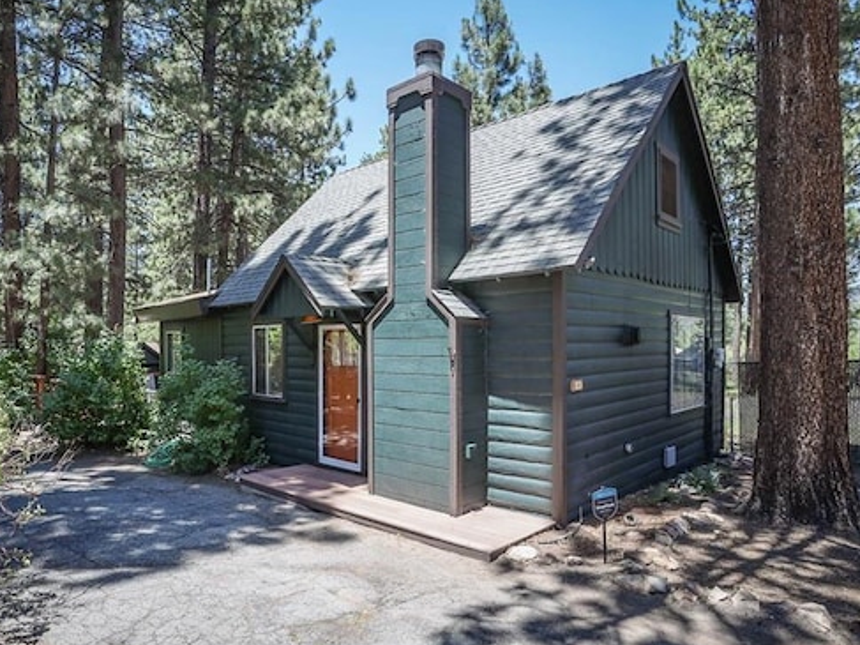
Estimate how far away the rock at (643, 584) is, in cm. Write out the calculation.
Opposite edges: (615, 580), (671, 587)
True size ~ 40.1 cm
Size in the image = sqrt((671 - 615)**2 + (587 - 580)**2) = 56 px
Focal length ~ 590 px
Depth = focal length * true size / size in the image = 590 * 40.1 / 56 = 422.5 cm
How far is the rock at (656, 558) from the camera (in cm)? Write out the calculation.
Opposite edges: (637, 552), (679, 563)
True size ~ 34.8 cm
Size in the image = sqrt((679 - 637)**2 + (563 - 552)**2) = 43 px
Depth = focal length * true size / size in the image = 590 * 34.8 / 43 = 477.5 cm
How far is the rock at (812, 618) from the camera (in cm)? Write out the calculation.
Opposite edges: (798, 604), (833, 630)
True size ~ 26.8 cm
Size in the image = sqrt((833 - 798)**2 + (630 - 604)**2) = 44 px
Depth = focal length * true size / size in the image = 590 * 26.8 / 44 = 359.4 cm
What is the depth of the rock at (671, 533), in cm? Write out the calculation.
Opposite edges: (656, 541), (688, 520)
True size ~ 34.3 cm
Size in the image = sqrt((688 - 656)**2 + (541 - 520)**2) = 38 px
Depth = focal length * true size / size in the image = 590 * 34.3 / 38 = 532.6 cm
